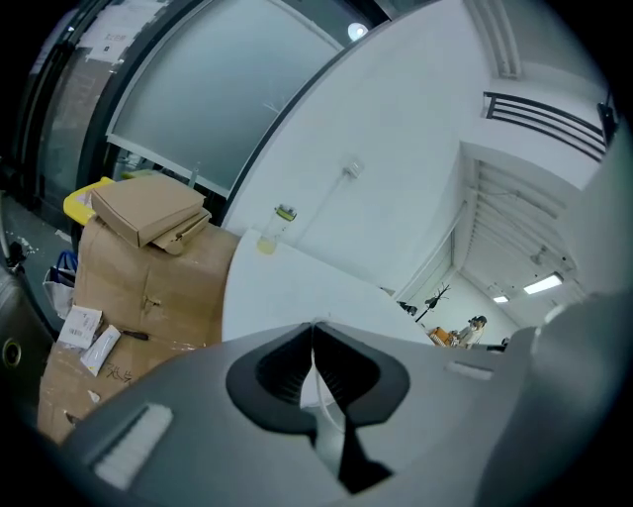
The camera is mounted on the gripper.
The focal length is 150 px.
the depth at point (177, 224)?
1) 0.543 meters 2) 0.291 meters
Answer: 2
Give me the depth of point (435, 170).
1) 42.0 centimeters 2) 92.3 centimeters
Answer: 2
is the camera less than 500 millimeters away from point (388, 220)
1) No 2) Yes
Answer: 1
